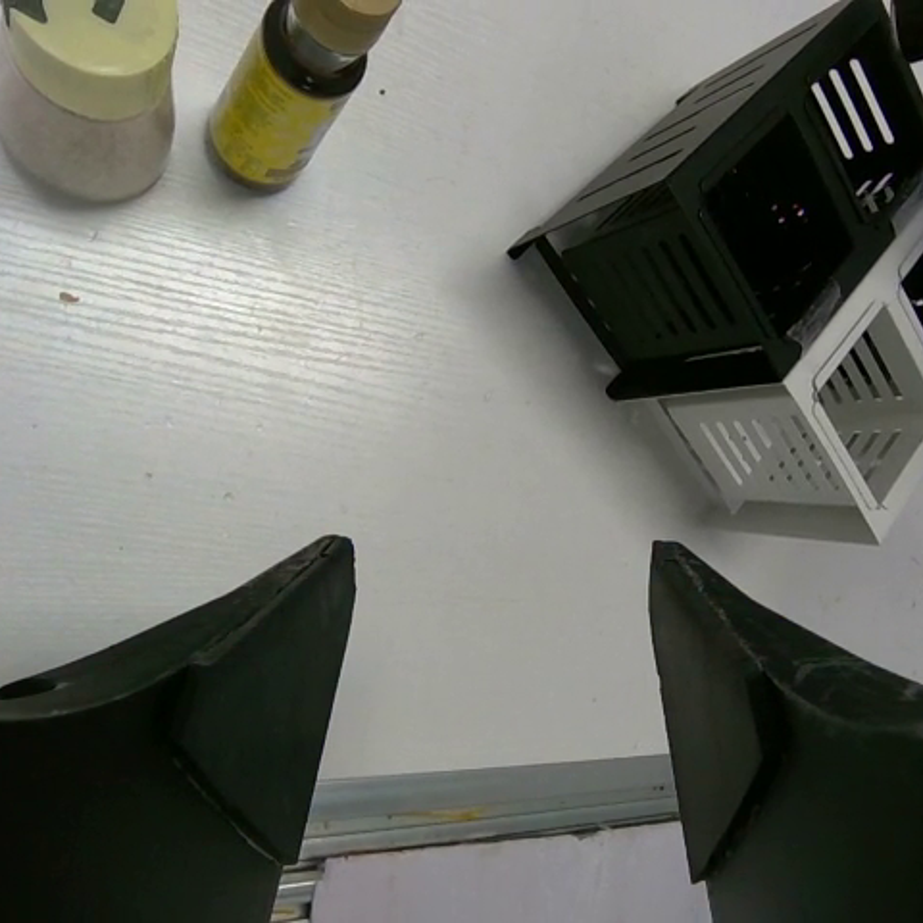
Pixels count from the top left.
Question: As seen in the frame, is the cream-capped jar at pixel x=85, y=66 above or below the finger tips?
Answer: above

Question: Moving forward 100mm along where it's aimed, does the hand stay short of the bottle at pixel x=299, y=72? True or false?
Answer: true

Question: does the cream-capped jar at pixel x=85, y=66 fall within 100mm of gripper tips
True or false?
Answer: false

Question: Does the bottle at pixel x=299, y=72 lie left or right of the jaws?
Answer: left

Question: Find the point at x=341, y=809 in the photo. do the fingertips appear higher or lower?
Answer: higher

